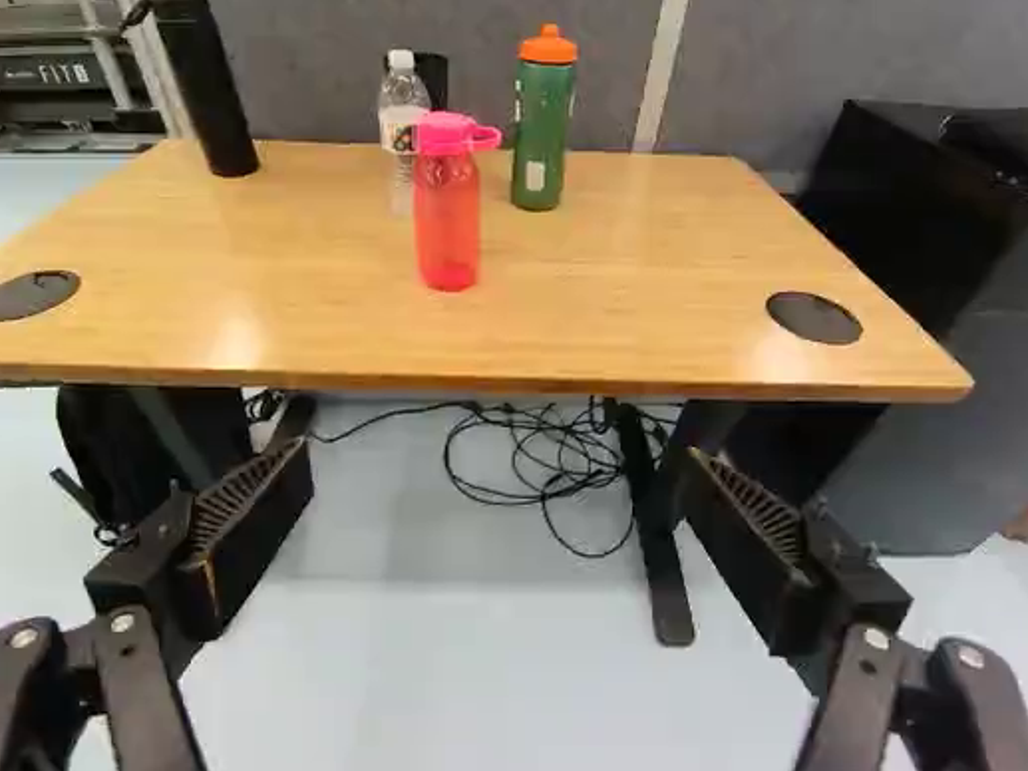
Q1. What is the true 3D distance from the tall black bottle at (201, 74) to the green bottle at (543, 134)?
a. 70.7 cm
b. 47.6 cm
c. 156.2 cm
d. 105.1 cm
A1. b

Q2. Tell me the distance between the camera and the pink bottle at (448, 221).
a. 47.0 cm
b. 80.0 cm
A2. a

Q3. To grasp the green bottle at (543, 134), what opening width is needed?
a. 2.4 cm
b. 6.9 cm
c. 4.0 cm
d. 11.7 cm
A3. b

Q4. How far off is the green bottle at (543, 134) from whoever took this picture?
a. 60.9 cm
b. 182.0 cm
c. 105.3 cm
d. 35.2 cm
A4. a

